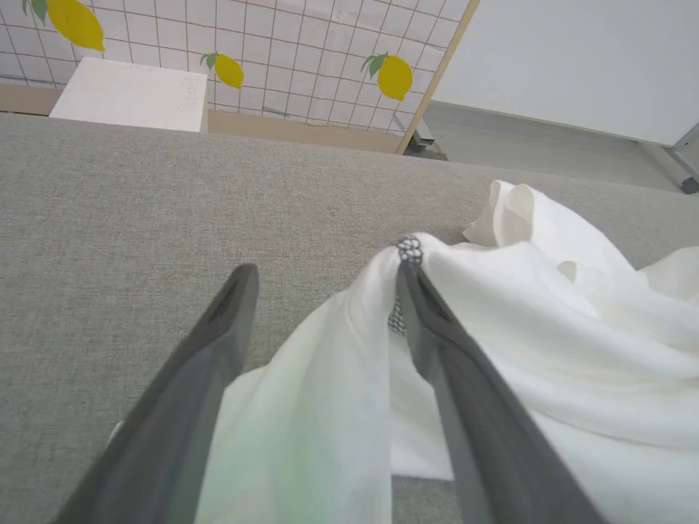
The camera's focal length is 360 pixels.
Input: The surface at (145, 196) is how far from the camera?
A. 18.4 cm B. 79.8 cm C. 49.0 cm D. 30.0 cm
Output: A. 18.4 cm
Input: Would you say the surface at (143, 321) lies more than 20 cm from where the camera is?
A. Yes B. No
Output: B. No
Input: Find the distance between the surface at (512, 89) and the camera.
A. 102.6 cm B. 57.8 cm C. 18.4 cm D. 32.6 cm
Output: A. 102.6 cm
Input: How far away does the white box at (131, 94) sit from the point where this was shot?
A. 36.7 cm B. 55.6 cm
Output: B. 55.6 cm
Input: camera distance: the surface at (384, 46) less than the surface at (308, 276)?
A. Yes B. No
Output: B. No
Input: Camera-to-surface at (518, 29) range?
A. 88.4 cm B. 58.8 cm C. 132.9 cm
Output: A. 88.4 cm
